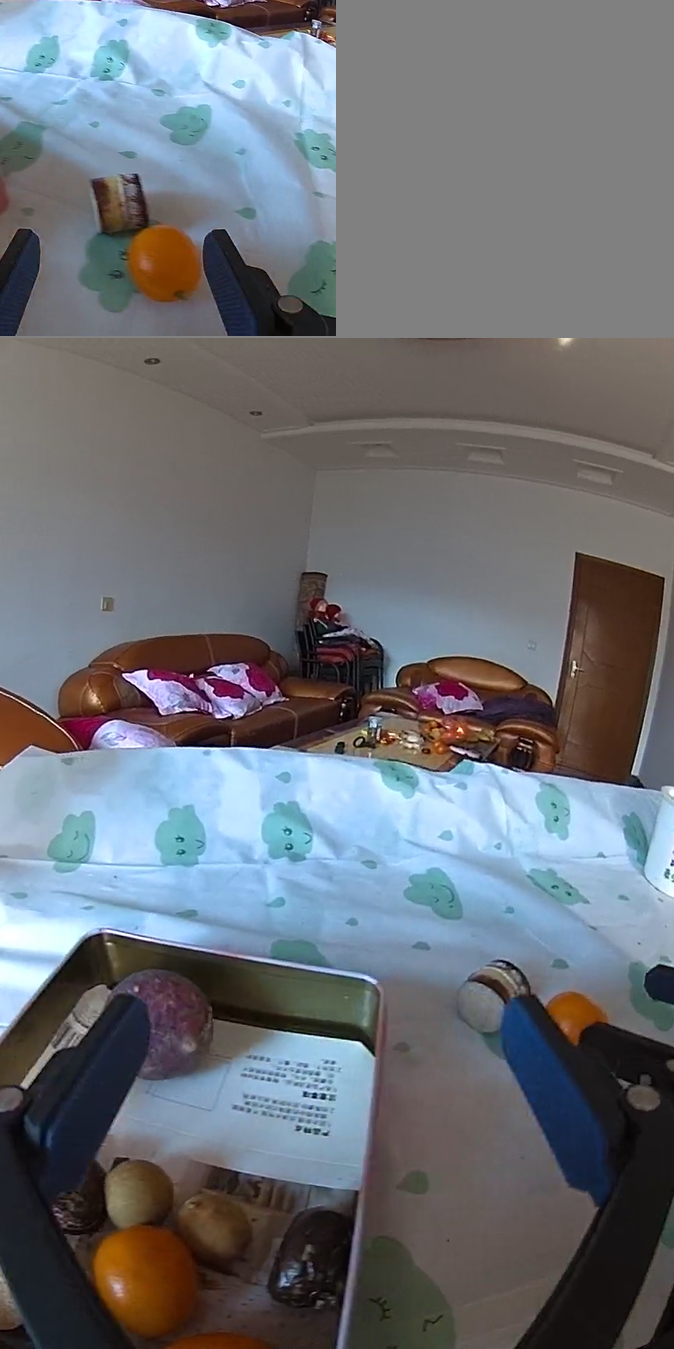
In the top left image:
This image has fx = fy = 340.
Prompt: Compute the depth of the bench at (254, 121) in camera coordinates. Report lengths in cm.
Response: 28.8 cm

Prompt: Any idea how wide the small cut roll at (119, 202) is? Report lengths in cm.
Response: 2.7 cm

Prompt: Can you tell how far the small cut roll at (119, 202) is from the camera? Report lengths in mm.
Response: 185 mm

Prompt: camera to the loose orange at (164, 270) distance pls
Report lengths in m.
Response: 0.151 m

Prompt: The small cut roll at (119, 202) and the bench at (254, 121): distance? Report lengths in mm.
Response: 168 mm

